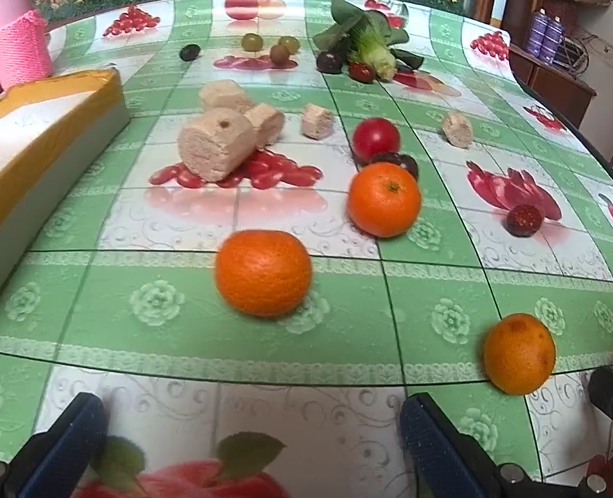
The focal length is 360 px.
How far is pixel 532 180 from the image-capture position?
24.5 centimetres

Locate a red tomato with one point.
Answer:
[376,137]

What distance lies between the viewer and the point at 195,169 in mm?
184

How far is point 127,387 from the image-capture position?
4.13 inches

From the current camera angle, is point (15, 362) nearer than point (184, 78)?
Yes

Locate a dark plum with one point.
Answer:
[402,163]

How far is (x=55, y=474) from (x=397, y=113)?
312 mm

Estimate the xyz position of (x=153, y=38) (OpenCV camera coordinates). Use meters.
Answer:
(-0.205, -0.315, 0.417)

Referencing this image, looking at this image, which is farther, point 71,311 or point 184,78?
point 184,78

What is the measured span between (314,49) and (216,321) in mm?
393

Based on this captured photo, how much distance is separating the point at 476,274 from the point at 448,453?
4.22 inches

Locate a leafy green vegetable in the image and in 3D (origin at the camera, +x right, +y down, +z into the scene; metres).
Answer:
(367, 40), at (0.072, -0.220, 0.324)

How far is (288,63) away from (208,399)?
0.346 metres

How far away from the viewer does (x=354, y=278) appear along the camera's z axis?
0.498 feet

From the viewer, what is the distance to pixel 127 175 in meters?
0.186

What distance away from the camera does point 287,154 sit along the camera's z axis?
8.34 inches

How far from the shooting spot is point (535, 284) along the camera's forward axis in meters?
0.166

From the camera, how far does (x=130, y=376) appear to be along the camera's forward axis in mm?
108

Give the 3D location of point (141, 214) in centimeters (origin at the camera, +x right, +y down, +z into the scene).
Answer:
(-8.2, -1.9, 16.5)

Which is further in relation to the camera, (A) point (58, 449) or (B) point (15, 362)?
(B) point (15, 362)
